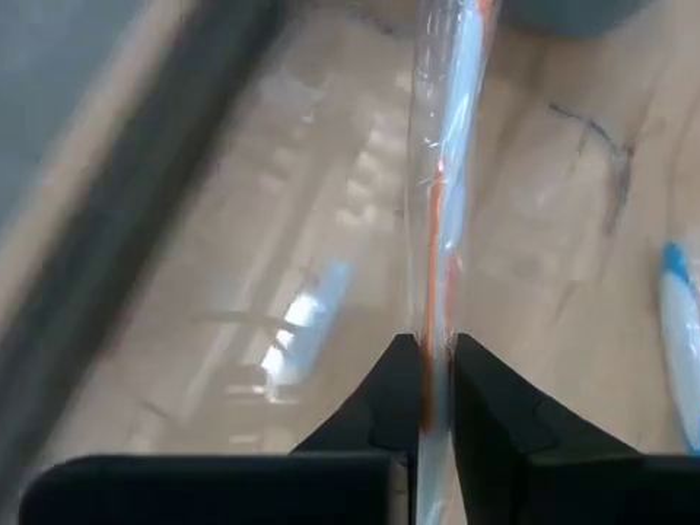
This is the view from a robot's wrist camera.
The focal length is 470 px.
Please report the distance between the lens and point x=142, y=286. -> Somewhere near 6.4 inches.
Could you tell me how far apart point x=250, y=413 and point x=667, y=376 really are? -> Around 5.8 inches.
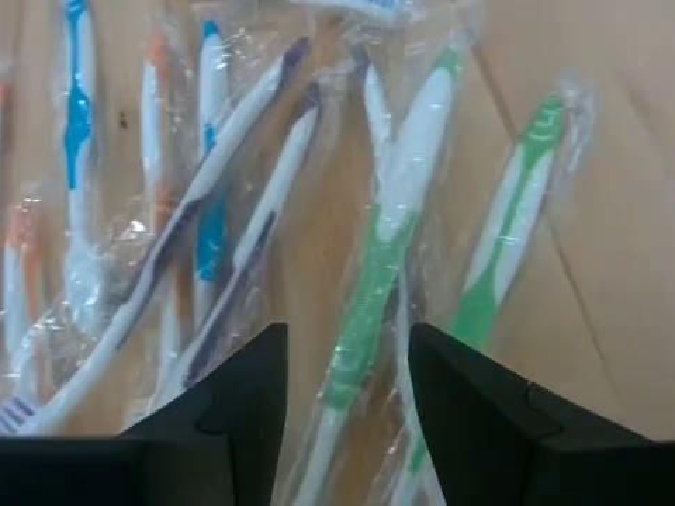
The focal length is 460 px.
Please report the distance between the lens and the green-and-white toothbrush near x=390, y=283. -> Somewhere near 5.5 inches.
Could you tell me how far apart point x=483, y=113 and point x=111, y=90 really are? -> Around 6.2 inches.
